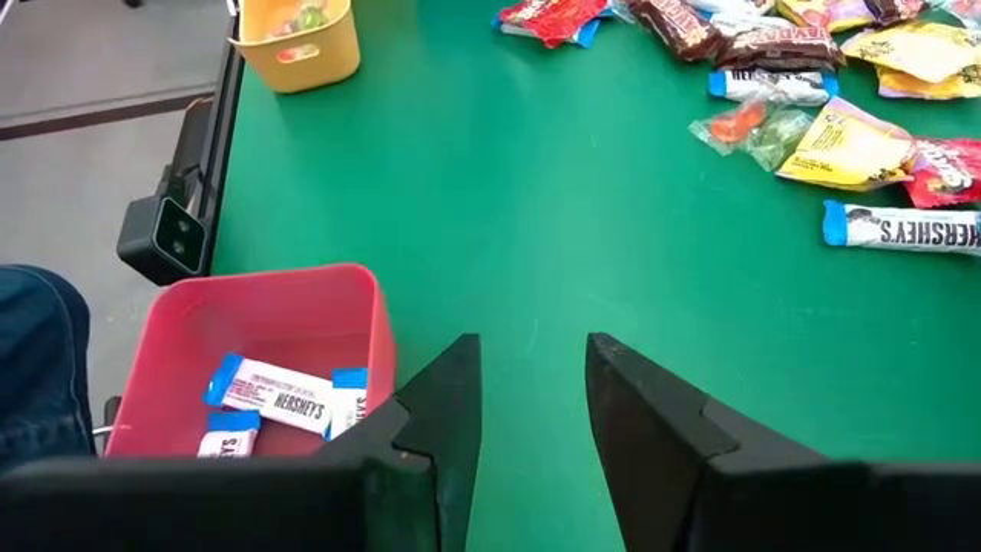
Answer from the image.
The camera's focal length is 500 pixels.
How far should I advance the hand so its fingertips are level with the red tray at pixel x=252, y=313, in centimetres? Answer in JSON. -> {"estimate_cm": 17.2}
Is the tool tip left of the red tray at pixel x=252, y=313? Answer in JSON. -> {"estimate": false}
